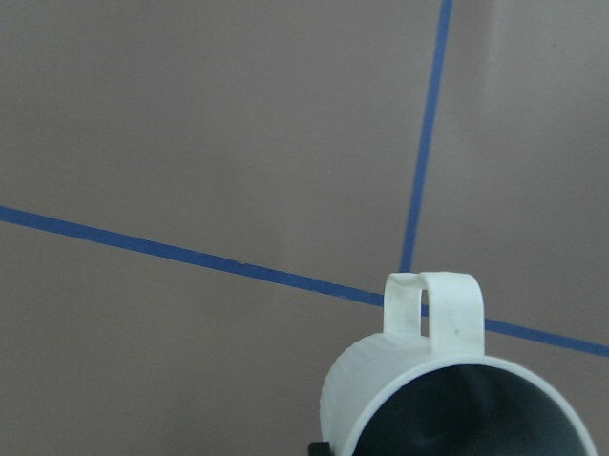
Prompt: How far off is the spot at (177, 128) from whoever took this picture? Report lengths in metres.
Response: 0.343 metres

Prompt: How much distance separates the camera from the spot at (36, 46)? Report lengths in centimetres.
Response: 32.7 centimetres

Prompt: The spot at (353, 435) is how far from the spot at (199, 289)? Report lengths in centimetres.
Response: 20.4 centimetres

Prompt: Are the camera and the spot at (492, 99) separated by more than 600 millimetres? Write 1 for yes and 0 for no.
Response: 0

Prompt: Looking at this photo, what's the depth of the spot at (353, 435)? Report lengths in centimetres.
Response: 15.5 centimetres

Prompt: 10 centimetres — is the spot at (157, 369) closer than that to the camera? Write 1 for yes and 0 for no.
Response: 0

